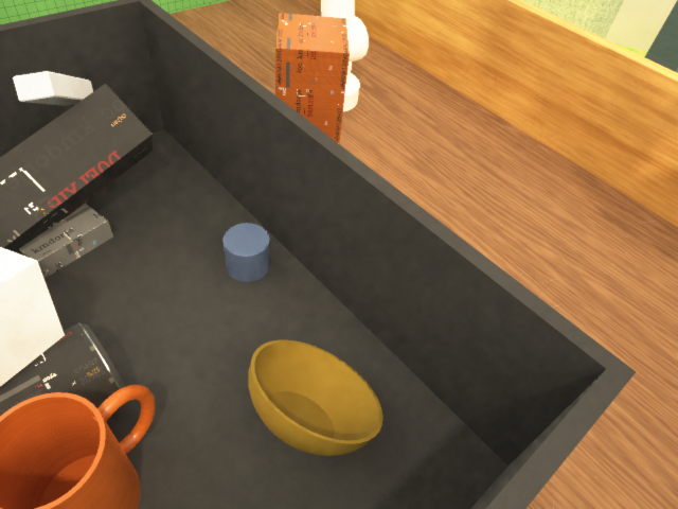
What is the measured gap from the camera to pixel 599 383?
0.29 metres

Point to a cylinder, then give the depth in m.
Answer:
[247,251], 0.492 m

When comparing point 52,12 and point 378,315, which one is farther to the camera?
point 52,12

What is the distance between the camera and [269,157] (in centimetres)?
49.0

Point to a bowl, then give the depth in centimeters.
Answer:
(313,399), 44.0 centimeters

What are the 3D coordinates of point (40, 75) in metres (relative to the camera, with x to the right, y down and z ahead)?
(-0.254, -0.152, 0.428)

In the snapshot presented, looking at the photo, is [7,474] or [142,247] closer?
[7,474]

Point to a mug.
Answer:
[66, 450]

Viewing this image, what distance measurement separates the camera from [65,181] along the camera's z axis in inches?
18.49

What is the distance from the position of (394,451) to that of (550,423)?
130 millimetres

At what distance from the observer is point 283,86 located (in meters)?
0.51

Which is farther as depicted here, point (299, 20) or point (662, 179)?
point (662, 179)

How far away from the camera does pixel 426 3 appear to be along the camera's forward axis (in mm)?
796

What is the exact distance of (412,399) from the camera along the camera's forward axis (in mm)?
452

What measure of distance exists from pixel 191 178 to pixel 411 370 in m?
0.35

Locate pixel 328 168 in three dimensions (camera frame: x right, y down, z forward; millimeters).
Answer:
(-8, -72, 420)

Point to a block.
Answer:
[52, 88]

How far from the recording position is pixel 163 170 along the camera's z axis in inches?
24.54

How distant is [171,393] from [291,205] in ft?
0.68

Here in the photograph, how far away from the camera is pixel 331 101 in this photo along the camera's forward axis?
1.707ft

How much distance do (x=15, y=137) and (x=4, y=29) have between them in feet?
0.38
